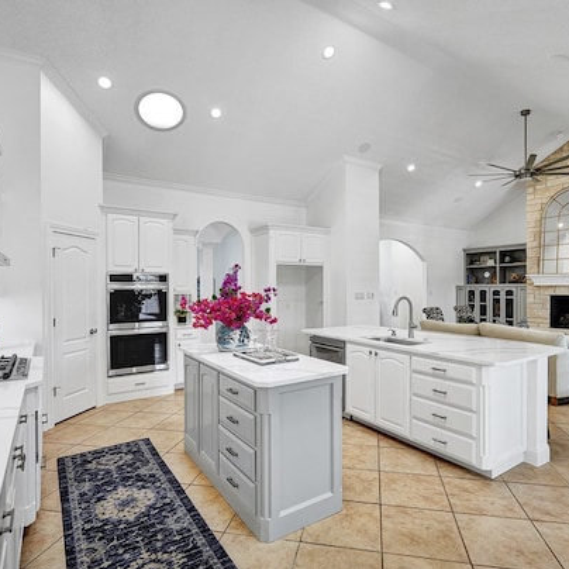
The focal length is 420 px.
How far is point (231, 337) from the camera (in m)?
2.943
